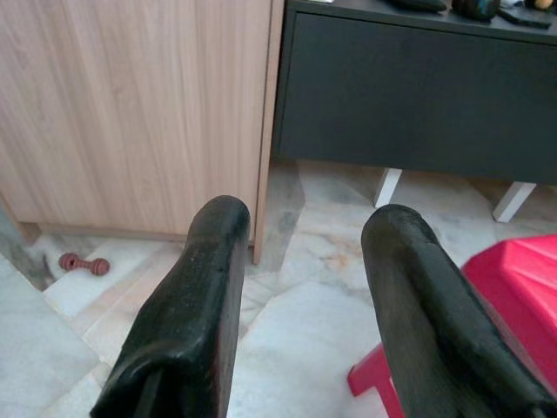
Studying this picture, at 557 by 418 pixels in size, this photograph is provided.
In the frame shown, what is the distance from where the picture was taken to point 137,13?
49.6cm

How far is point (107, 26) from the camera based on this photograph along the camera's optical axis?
0.510 meters

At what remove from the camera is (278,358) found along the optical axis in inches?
28.62

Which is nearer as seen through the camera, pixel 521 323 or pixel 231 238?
pixel 231 238

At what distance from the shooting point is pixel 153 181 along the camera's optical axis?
0.714 metres

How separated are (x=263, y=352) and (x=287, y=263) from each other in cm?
24.6

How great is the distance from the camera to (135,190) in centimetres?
73.3

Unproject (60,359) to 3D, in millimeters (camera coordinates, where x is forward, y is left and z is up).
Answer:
(683, 430, -297)

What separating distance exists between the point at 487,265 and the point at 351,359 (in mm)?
442

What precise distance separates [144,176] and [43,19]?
0.298m

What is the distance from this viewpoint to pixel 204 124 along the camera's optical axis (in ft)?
2.030

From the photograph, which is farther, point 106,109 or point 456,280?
point 106,109

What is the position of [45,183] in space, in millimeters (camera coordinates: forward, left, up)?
(725, 487, 52)

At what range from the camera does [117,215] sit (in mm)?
786

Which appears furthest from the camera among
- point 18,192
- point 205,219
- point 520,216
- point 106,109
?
point 520,216

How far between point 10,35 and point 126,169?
269 millimetres

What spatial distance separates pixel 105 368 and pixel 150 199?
344 millimetres

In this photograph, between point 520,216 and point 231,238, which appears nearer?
point 231,238

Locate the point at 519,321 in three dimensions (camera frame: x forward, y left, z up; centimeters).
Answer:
(34.5, -23.9, -11.3)

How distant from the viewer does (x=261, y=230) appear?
2.681ft

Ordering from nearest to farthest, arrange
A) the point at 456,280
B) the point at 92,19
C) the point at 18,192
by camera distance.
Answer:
the point at 456,280, the point at 92,19, the point at 18,192

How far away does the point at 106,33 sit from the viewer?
1.695 ft

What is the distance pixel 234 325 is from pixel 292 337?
72.5 centimetres
